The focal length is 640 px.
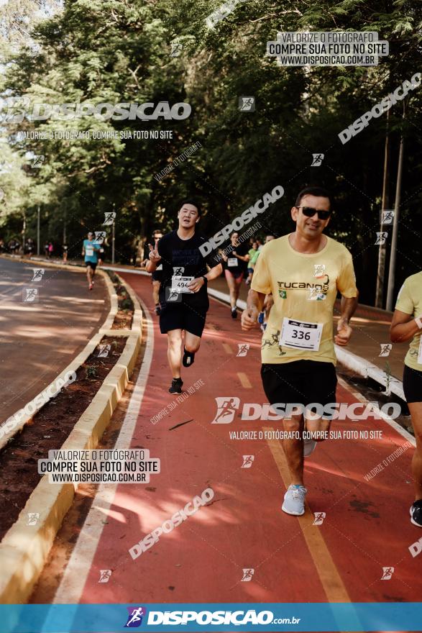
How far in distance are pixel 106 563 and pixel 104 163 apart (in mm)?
33848

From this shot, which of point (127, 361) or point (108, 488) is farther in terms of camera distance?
point (127, 361)

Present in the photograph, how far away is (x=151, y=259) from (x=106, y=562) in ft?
13.6

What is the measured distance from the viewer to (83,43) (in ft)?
114

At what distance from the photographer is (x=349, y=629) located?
3.34 m

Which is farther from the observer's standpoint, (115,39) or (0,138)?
(0,138)

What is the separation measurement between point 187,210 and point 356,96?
1459 cm

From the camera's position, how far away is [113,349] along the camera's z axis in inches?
420

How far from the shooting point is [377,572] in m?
3.89

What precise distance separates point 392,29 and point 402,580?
10.0 meters

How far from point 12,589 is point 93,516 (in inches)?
48.9

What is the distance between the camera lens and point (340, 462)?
586 centimetres

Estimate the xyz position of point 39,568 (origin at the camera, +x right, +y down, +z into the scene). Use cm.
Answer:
(-100, 147, 373)

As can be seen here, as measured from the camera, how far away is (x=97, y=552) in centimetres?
399

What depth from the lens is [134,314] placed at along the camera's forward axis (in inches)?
600

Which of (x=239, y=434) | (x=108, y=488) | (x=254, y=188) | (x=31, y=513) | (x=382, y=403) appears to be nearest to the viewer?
(x=31, y=513)

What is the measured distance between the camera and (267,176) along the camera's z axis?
22141 millimetres

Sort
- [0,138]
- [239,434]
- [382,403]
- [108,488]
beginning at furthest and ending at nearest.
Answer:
[0,138], [382,403], [239,434], [108,488]

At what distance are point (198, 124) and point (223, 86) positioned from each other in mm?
8604

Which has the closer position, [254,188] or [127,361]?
[127,361]

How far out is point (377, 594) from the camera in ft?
12.0

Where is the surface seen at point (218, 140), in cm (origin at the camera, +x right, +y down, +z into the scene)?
(27, -661, 2406)

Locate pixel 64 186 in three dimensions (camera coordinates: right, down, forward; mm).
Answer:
(-9020, -7981, 39375)
